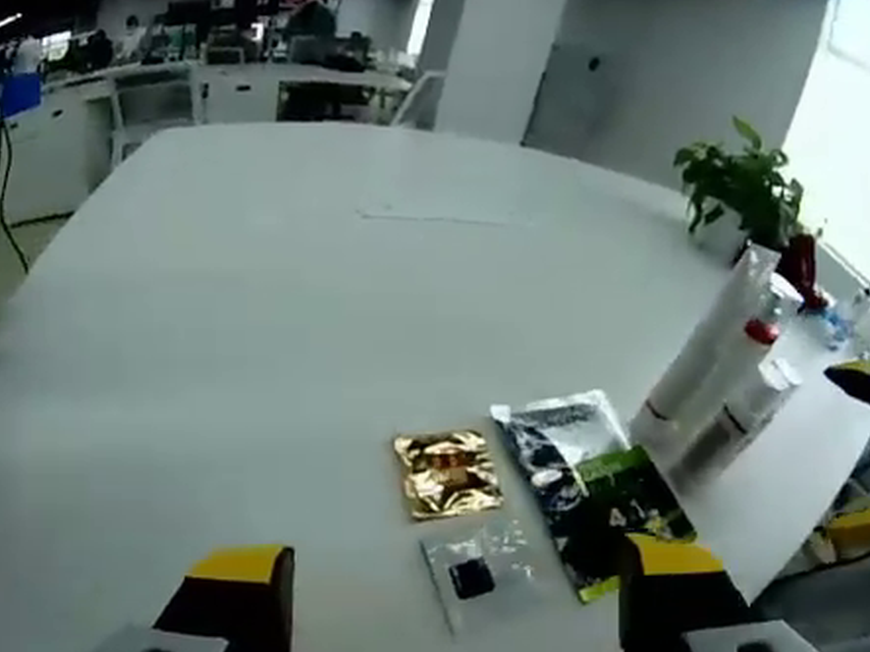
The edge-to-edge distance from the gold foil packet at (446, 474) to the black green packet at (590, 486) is 19 mm.
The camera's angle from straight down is 53°.
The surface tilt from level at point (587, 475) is 1°.
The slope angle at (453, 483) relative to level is 0°.
